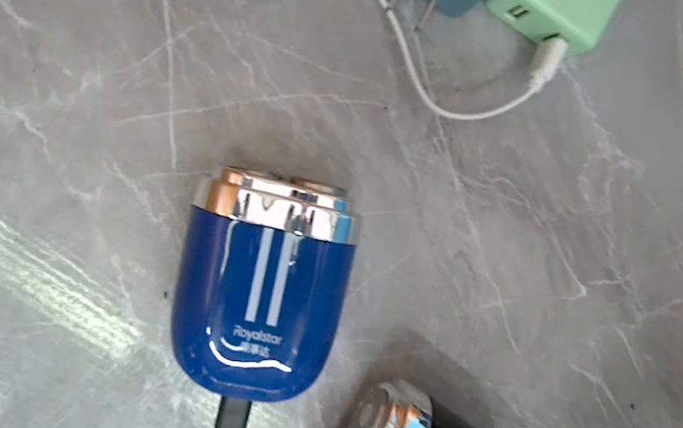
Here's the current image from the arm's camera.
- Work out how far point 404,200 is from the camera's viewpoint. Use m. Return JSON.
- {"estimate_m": 0.218}
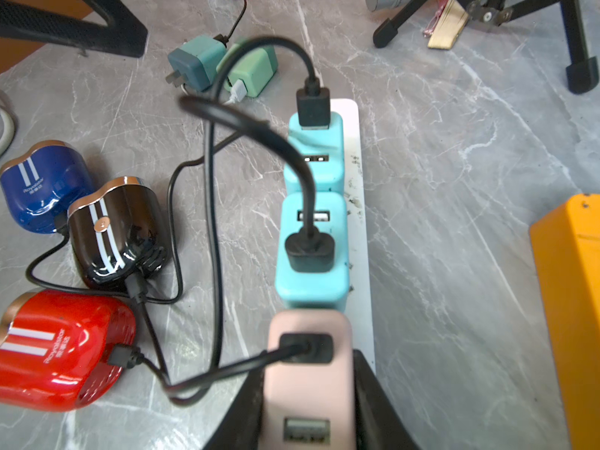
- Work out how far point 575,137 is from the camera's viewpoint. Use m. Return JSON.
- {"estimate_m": 0.168}
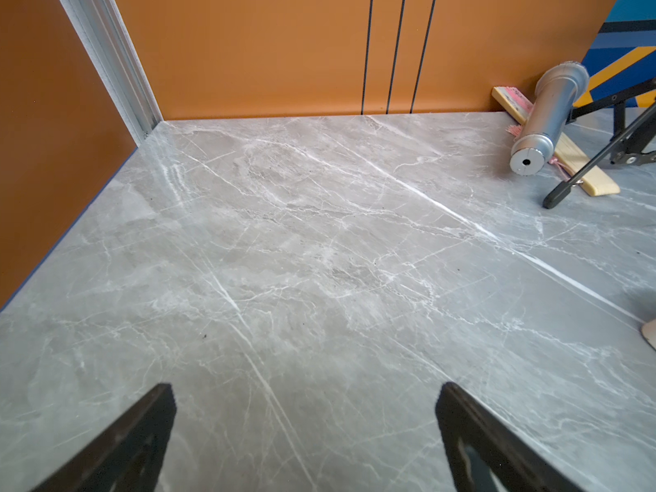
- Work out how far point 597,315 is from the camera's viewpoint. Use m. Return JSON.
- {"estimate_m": 0.197}
